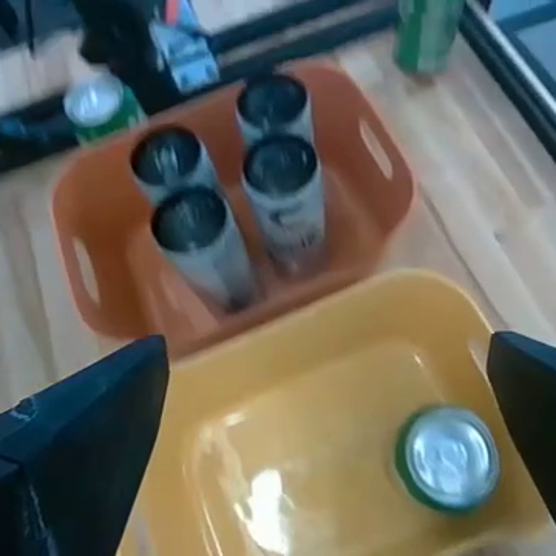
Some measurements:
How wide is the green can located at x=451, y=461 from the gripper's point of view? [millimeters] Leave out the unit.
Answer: 61
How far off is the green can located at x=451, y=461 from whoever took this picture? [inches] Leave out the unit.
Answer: 11.8
